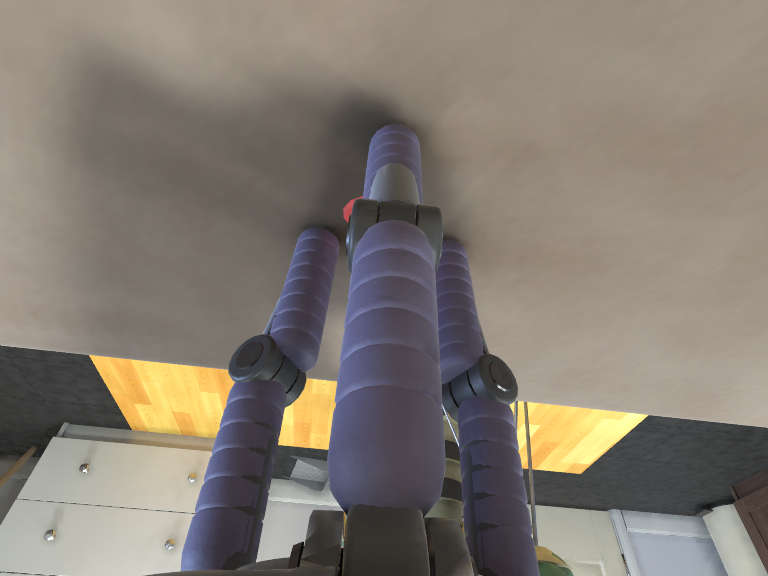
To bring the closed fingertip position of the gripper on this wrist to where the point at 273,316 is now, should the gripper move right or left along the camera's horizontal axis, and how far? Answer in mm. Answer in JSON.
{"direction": "left", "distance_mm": 31}

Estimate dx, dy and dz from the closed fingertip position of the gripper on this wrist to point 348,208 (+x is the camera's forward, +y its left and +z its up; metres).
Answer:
(0.004, 0.011, 0.011)

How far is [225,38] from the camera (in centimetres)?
10.5

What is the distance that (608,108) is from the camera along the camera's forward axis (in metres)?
0.113

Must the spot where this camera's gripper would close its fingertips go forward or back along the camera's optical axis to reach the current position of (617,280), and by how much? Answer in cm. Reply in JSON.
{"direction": "forward", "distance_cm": 2.6}

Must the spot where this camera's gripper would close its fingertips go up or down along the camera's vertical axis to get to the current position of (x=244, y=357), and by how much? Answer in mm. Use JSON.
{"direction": "down", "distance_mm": 31}

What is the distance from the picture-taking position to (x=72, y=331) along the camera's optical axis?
0.613 feet

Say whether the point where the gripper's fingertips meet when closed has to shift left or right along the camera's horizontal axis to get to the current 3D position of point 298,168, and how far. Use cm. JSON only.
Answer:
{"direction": "left", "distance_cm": 2.5}

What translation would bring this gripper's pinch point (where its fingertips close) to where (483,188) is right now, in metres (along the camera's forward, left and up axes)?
(0.001, -0.029, 0.016)

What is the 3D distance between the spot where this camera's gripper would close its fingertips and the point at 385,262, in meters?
0.066

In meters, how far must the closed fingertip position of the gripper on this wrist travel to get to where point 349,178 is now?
0.022

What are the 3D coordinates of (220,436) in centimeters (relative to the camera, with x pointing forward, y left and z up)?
(9.7, 3.6, -3.3)

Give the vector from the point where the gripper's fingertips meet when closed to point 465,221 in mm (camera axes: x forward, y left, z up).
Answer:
(10, -26, 8)

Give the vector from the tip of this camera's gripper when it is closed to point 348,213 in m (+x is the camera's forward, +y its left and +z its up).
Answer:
(0.005, 0.011, 0.010)

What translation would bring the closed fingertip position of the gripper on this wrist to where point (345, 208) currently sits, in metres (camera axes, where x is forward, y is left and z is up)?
(0.004, 0.012, 0.011)

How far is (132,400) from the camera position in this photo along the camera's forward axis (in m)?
1.670

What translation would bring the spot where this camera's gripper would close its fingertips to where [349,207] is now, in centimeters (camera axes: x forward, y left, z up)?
(0.3, 1.1, 1.1)
